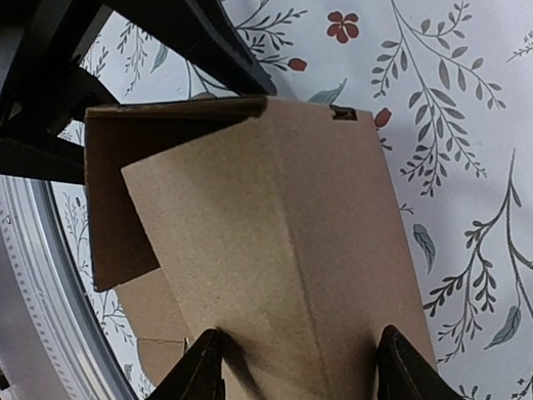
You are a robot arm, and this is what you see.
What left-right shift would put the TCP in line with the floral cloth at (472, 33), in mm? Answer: right: 78
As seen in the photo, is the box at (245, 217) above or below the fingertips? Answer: above
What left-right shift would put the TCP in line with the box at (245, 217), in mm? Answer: left: 12
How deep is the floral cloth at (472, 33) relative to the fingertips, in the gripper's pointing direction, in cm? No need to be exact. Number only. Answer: 8
